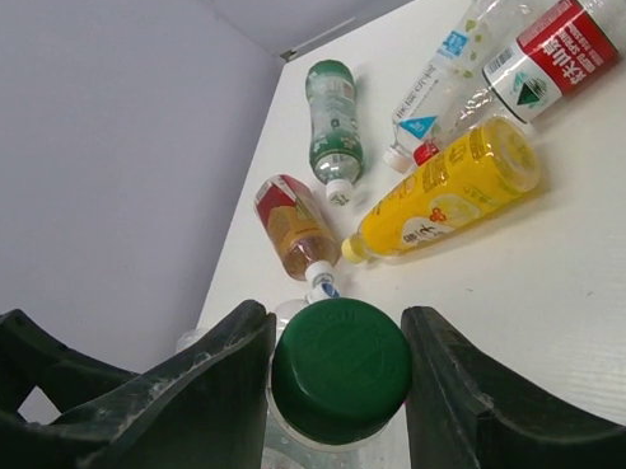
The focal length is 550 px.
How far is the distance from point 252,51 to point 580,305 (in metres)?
0.771

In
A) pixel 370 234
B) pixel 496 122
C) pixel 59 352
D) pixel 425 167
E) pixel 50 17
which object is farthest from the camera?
pixel 50 17

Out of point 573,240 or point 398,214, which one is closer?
point 573,240

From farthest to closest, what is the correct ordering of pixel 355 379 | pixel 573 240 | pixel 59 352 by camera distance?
pixel 573 240, pixel 59 352, pixel 355 379

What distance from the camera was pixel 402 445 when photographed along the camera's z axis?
466 millimetres

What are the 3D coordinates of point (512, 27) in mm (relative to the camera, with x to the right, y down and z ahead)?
(184, -191, 497)

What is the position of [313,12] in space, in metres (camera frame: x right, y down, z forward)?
(0.003, -0.353, 0.879)

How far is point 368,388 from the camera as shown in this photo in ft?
0.370

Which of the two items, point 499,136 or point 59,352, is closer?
point 59,352

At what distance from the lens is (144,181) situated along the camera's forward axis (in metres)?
0.860

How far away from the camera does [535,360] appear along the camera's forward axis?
0.400 metres

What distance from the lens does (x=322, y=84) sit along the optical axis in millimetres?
710

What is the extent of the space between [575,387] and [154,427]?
37.2 centimetres

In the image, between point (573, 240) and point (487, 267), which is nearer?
point (573, 240)

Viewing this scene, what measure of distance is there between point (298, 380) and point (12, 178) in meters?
0.762

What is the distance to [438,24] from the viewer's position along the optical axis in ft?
2.168

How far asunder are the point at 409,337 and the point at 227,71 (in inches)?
35.54

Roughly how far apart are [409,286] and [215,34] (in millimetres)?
625

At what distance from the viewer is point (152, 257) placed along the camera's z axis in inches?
33.78

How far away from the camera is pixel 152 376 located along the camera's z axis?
0.094 meters

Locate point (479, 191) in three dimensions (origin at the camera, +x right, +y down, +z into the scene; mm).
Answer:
(135, -35, 439)

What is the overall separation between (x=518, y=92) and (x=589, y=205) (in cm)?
11.3

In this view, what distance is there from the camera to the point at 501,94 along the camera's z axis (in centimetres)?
46.0
